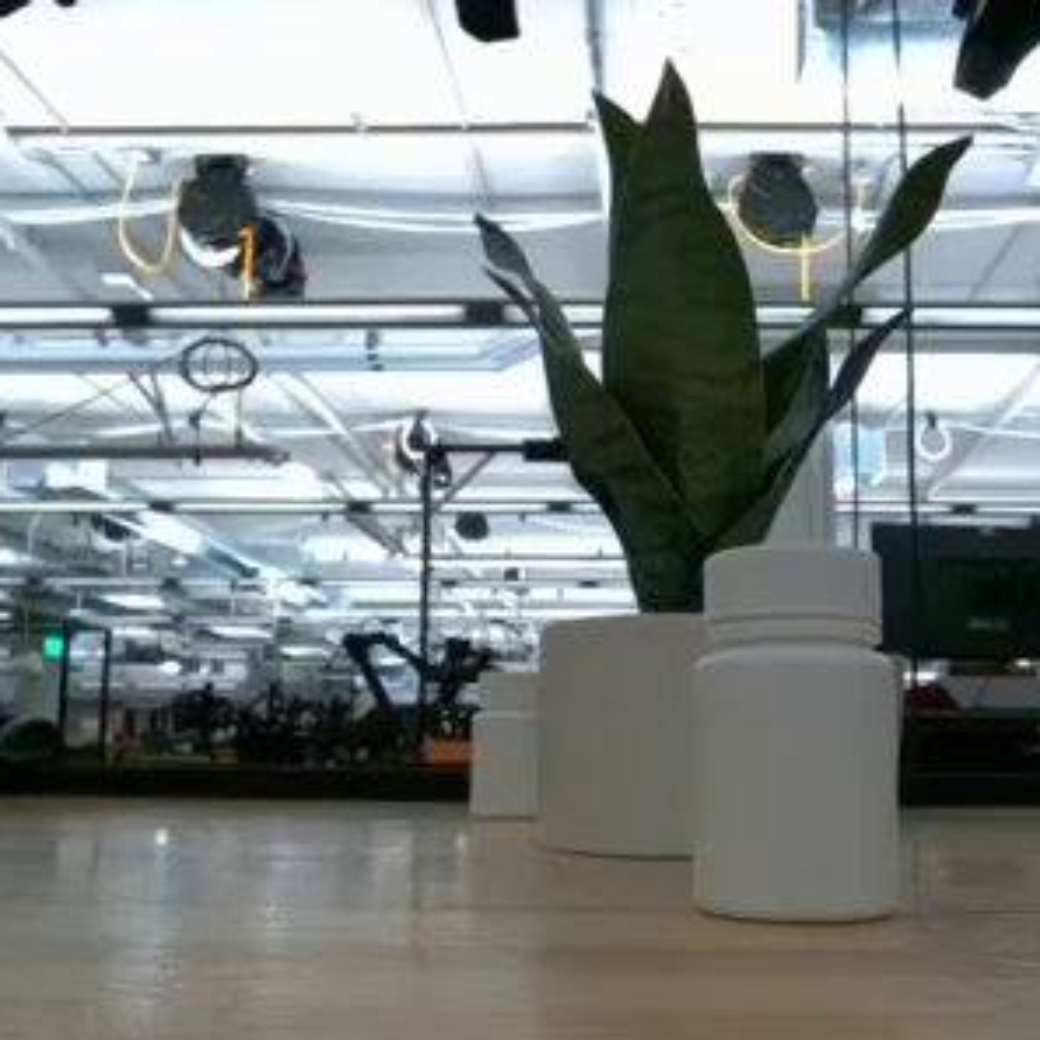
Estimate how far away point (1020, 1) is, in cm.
39.3
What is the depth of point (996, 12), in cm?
40.3
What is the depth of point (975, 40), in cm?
38.2
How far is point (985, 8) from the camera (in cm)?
40.3
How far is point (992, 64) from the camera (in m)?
0.390
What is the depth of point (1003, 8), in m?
0.399
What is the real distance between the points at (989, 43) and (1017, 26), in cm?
1.9
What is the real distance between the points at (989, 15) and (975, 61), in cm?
2.9
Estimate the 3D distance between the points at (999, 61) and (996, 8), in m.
0.029
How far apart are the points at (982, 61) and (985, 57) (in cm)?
0.2
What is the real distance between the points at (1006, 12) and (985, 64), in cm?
2.7
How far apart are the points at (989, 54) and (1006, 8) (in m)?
0.028
